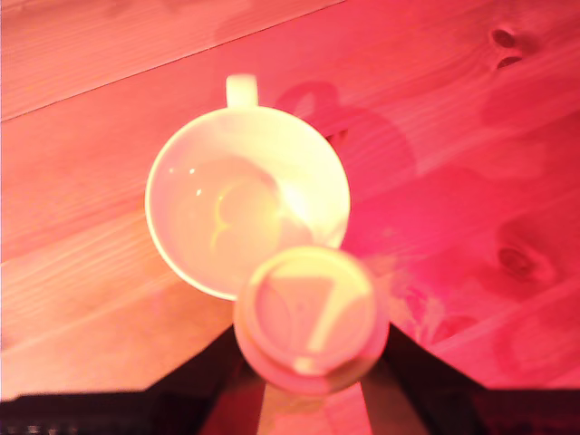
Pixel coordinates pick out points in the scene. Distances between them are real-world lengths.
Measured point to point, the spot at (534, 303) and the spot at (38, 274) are thirty centimetres apart.
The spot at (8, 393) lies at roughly twenty-two centimetres from the camera.
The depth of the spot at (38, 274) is twenty-four centimetres.
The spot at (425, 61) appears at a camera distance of twenty-eight centimetres.
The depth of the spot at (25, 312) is twenty-three centimetres.
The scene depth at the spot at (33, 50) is twenty-six centimetres.
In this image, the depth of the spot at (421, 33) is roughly twenty-eight centimetres.
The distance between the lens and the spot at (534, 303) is twenty-five centimetres.
